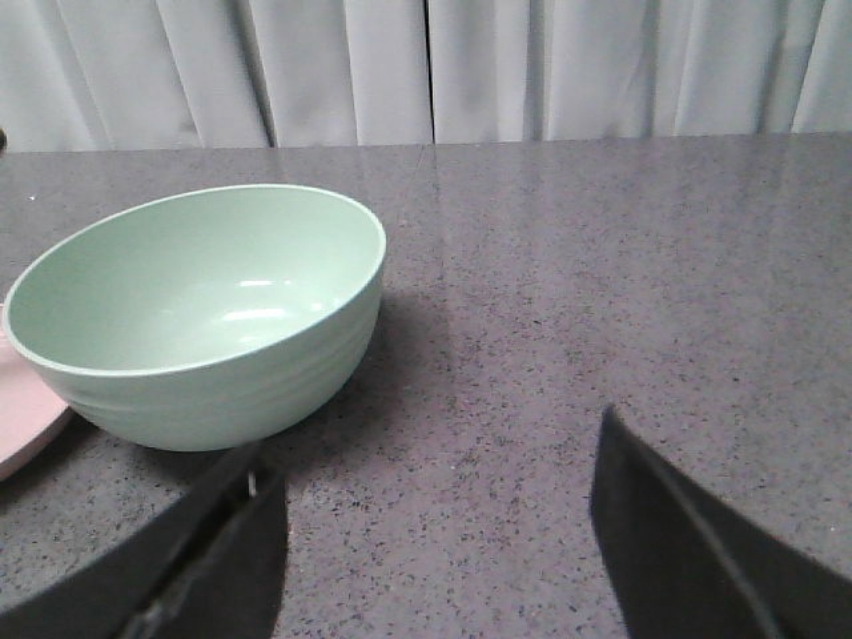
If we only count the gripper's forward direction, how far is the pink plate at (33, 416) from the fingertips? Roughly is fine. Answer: 248 mm.
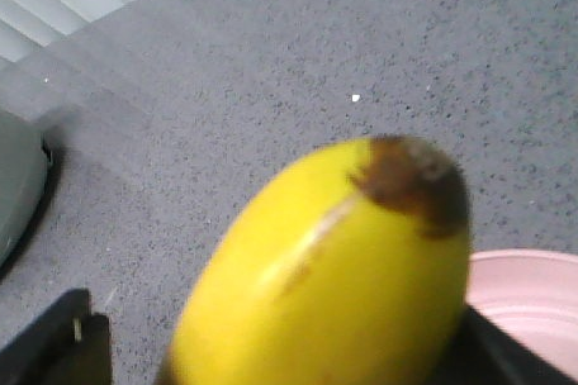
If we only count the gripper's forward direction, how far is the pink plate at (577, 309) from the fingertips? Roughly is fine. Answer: 112 mm.
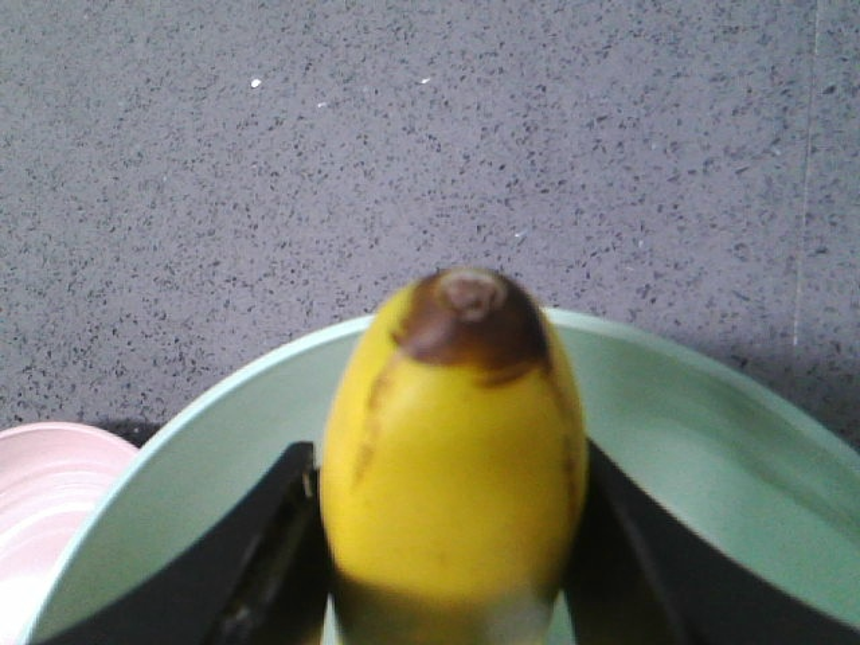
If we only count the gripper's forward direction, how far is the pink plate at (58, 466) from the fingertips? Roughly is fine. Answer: 127 mm.
